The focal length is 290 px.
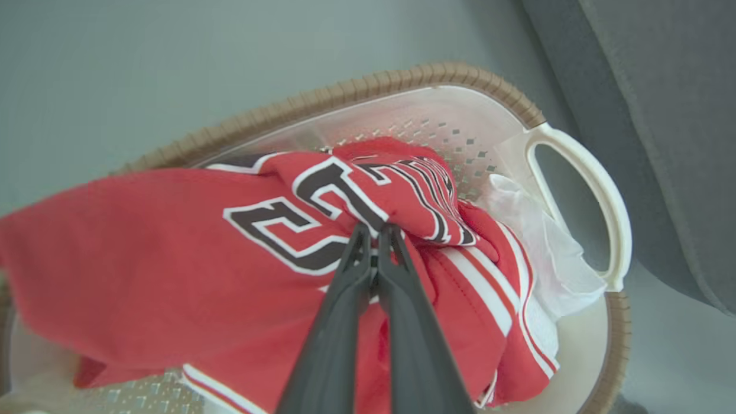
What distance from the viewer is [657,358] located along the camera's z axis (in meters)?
0.375

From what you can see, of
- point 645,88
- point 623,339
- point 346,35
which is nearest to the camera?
point 623,339

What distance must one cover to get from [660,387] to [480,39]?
1.735ft

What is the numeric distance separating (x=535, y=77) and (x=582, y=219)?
0.607 feet

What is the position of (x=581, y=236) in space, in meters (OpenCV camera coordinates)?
(0.264, 0.037, 0.347)

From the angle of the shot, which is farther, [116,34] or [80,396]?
[116,34]

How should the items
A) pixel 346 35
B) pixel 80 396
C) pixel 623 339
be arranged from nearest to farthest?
pixel 80 396 → pixel 623 339 → pixel 346 35

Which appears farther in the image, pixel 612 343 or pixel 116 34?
pixel 116 34

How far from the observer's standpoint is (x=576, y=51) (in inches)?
10.54

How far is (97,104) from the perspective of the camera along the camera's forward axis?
229 mm

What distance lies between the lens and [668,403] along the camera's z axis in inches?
14.86

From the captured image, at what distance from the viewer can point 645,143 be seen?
0.792 feet

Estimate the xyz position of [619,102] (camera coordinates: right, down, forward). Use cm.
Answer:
(23.0, -9.6, 24.8)

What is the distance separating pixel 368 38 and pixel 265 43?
10.3cm

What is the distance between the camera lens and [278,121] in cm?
13.7

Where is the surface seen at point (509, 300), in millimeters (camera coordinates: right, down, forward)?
(65, 43, 132)

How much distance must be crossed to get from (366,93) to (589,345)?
0.681 feet

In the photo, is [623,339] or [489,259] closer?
[489,259]

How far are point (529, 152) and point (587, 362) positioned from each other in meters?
0.137

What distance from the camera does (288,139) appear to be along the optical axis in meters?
0.153

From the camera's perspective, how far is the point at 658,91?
0.707 ft

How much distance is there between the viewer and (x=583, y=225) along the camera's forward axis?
0.349 metres

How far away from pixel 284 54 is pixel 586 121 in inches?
12.58
